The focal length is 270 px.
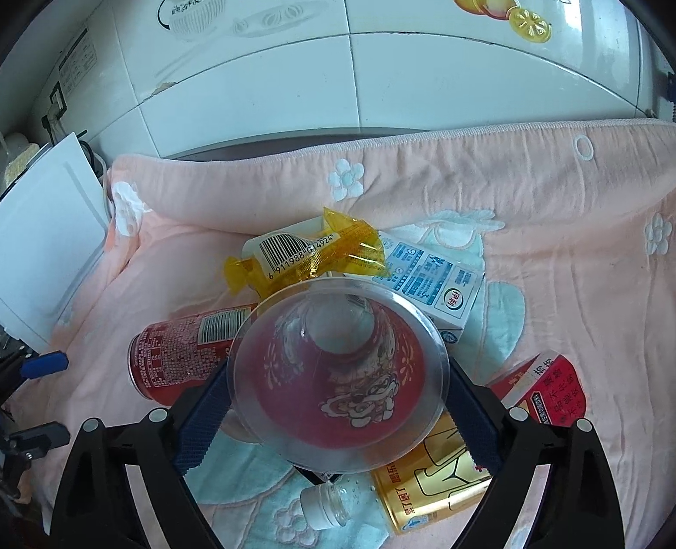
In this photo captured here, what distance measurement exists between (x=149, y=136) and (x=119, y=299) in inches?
10.09

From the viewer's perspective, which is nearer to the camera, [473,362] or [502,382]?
[502,382]

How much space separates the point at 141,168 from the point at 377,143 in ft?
1.149

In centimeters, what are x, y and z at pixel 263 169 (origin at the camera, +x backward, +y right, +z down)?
(-28.0, -8.4, -12.0)

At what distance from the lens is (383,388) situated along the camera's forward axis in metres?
0.114

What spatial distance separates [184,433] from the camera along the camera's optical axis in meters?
0.062

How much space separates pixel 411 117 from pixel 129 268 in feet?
1.417

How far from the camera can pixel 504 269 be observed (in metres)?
0.248

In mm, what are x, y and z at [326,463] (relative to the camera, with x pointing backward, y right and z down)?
(-102, -5, 87)

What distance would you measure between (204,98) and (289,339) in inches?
12.65

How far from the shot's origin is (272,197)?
28.6cm

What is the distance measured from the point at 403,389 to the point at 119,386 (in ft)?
0.970

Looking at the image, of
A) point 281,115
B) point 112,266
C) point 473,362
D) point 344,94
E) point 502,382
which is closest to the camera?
point 502,382

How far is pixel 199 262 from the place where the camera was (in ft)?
1.023

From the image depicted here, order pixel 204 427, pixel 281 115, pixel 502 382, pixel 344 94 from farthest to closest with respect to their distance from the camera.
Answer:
pixel 281 115, pixel 344 94, pixel 502 382, pixel 204 427

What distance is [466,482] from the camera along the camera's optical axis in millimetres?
89

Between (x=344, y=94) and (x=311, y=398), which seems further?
(x=344, y=94)

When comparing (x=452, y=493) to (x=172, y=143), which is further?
(x=172, y=143)

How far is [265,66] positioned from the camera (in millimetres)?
216

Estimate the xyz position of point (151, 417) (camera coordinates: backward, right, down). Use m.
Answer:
(-0.062, -0.061, 0.046)

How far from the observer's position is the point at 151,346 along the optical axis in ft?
0.461

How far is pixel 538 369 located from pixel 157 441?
0.182m

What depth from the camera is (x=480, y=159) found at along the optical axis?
0.198m
